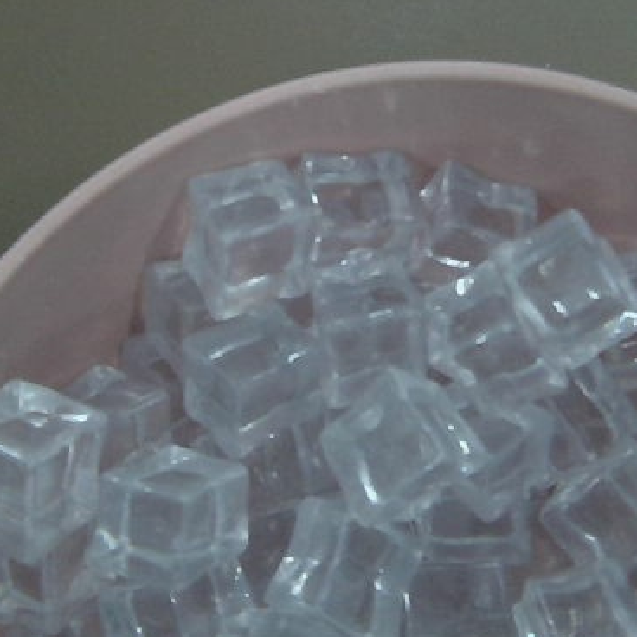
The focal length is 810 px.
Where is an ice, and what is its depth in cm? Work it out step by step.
Pixel: (23, 449)
Edge pixels: (8, 554), (29, 382)
Size in the image = √((29 − 8)² + (554 − 382)²) = 173 px
Actual size ≈ 3.4 cm
Depth = focal length × actual size / size in the image = 810 × 3.4 / 173 = 15.9 cm
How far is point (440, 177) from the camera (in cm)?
17.9
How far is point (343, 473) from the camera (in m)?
0.176
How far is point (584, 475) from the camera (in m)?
0.181
